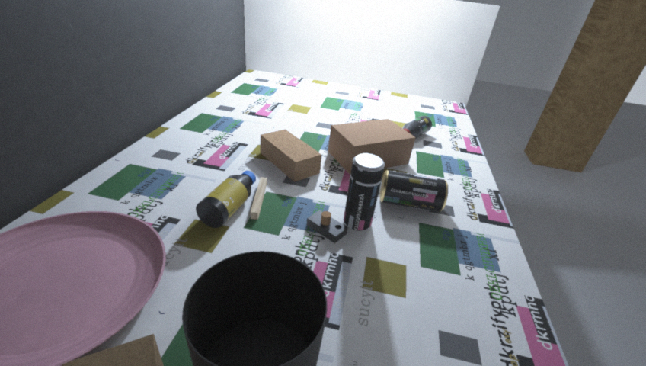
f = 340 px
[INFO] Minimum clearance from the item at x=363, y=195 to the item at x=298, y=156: 14.5 cm
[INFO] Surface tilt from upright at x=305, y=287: 1°
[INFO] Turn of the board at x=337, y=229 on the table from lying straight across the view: 41°
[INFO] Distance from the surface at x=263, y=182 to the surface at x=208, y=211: 14.7 cm
